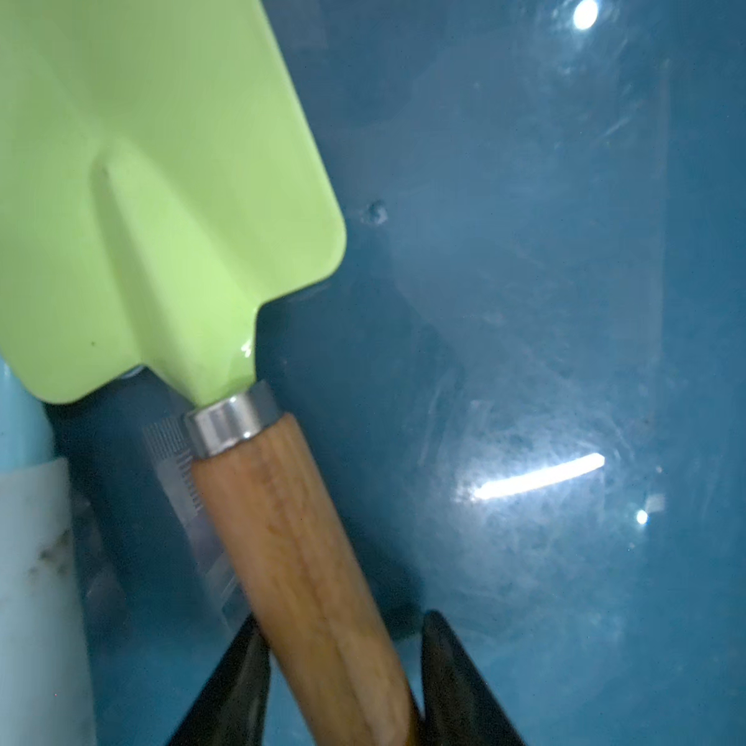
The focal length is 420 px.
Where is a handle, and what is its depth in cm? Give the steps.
Location: (260, 485)
Edges: (257, 618), (361, 573)
Size in pixels = √((361 - 257)² + (618 - 573)²) = 113 px
Actual size ≈ 2.0 cm
Distance from the camera = focal length × actual size / size in pixels = 420 × 2.0 / 113 = 7.4 cm
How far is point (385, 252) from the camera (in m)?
0.085
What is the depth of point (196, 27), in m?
0.062
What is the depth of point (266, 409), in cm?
7.4
